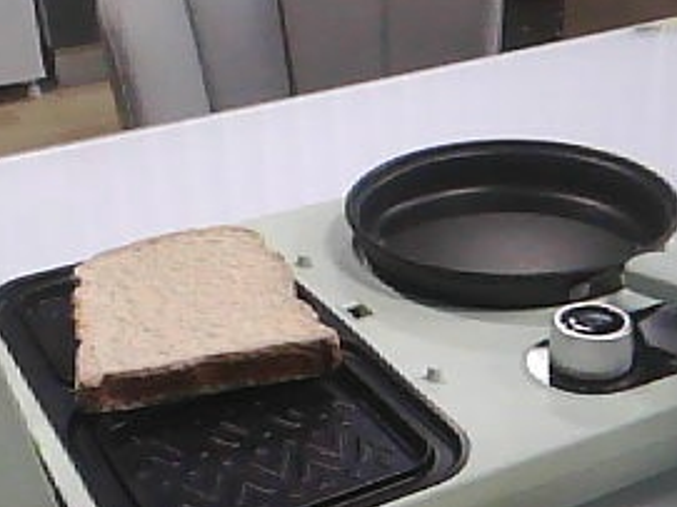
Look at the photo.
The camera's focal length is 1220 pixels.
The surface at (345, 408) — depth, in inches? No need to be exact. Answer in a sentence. Looking through the camera, the surface at (345, 408) is about 19 inches away.
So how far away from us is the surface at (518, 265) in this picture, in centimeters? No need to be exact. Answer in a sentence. In camera coordinates, the surface at (518, 265) has a depth of 60 centimeters.
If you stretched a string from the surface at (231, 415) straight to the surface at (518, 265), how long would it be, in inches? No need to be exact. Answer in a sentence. In the real scene, the surface at (231, 415) and the surface at (518, 265) are separated by 7 inches, point to point.
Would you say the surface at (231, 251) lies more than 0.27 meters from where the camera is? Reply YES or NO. YES.
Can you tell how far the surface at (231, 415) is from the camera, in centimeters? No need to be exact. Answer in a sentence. From where the picture was taken, the surface at (231, 415) is about 49 centimeters away.
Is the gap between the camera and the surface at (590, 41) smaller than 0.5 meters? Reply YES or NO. NO.
